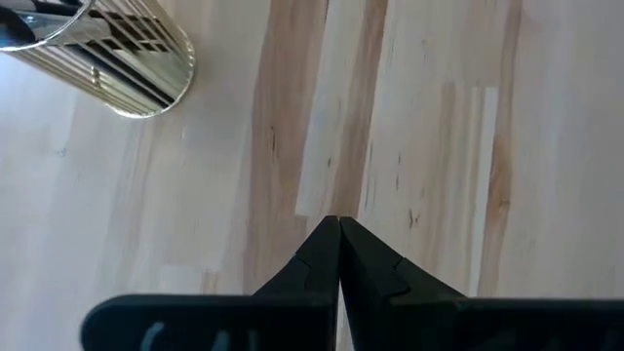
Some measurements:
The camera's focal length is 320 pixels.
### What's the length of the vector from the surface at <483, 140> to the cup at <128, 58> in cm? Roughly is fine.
It's about 24 centimeters.

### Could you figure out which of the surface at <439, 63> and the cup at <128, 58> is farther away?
Probably the surface at <439, 63>.

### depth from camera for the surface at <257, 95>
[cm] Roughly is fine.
About 24 centimeters.

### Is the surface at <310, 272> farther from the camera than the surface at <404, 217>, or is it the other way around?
The surface at <404, 217>, by depth.

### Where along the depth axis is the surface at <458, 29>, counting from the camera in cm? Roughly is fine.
Somewhere near 24 centimeters.

